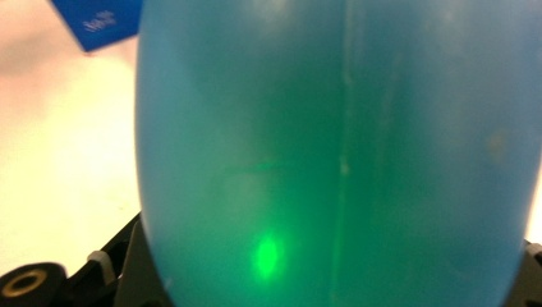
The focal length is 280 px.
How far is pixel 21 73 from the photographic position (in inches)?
13.57

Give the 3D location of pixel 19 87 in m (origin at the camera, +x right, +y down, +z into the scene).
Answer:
(-0.300, -0.078, 0.330)

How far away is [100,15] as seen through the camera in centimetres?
33.4

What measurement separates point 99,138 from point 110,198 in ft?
0.246

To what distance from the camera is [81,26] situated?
33.1 centimetres

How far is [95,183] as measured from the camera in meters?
0.256

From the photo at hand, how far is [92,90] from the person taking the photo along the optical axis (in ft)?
1.067

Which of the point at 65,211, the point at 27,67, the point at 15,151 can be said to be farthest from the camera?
the point at 27,67

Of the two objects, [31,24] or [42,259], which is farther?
[31,24]

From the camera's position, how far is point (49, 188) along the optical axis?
255 millimetres

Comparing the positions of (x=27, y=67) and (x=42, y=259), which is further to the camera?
(x=27, y=67)

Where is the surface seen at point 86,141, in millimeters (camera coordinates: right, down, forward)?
(-190, -12, 284)

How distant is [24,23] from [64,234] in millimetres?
363

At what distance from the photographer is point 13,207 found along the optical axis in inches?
9.65

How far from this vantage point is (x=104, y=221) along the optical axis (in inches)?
9.28

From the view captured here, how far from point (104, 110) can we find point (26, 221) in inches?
5.09

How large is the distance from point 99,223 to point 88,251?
0.077 feet

